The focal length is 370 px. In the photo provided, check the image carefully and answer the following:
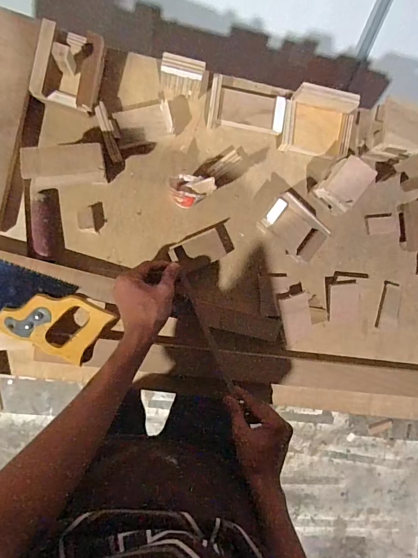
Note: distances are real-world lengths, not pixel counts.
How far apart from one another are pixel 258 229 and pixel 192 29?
73.8 centimetres

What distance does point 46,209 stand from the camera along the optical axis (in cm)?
56.8

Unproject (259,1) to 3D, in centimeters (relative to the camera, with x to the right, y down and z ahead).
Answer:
(13.4, -72.8, 98.4)

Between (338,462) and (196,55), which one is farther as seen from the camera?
(338,462)

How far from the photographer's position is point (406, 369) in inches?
26.65

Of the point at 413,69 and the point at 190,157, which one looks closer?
the point at 190,157

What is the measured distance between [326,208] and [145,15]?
786 mm

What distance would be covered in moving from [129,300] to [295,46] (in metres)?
0.940

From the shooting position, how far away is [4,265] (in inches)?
21.52

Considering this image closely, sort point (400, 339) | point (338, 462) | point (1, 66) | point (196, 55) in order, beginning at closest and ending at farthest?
point (1, 66) < point (400, 339) < point (196, 55) < point (338, 462)

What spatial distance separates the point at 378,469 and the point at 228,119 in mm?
1558

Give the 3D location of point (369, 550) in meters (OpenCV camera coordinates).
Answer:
(0.664, 1.122, 1.545)

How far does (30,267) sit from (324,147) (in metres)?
0.507

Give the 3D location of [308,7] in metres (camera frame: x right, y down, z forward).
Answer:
(0.263, -0.714, 0.984)

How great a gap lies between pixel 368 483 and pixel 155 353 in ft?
4.608

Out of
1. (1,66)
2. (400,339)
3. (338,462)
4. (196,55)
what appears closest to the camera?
(1,66)

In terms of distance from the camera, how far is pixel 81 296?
0.565 meters

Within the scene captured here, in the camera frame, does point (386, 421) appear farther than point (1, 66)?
Yes

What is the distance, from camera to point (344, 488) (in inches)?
60.45

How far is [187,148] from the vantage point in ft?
1.993

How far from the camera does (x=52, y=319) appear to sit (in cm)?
54.6

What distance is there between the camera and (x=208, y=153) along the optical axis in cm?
61.6

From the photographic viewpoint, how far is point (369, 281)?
658 millimetres
